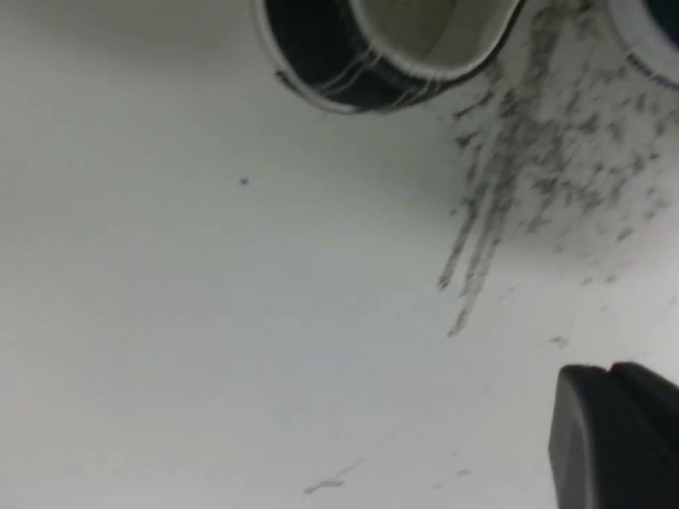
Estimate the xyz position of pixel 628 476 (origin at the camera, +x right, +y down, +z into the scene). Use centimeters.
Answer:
(3.9, 3.0, 8.7)

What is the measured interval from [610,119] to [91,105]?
228 millimetres

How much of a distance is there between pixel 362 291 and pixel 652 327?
5.18 inches

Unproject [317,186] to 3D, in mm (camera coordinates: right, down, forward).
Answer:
(-10, -30, 286)

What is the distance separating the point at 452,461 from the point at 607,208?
134 mm

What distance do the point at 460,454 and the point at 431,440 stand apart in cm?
1.5

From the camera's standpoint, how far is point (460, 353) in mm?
288

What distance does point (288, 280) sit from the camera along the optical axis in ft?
0.941

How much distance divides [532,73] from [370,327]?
5.25 inches

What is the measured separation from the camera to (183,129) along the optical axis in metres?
0.286

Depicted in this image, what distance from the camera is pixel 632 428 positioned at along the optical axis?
92 mm

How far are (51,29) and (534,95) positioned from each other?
0.213 meters

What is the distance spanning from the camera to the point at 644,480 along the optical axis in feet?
0.292

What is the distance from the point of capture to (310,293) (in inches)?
11.30

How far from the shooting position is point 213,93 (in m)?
0.285

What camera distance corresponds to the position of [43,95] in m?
0.285

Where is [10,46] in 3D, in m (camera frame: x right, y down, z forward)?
(-0.144, -0.091, 0.285)

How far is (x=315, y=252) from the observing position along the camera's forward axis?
0.941ft
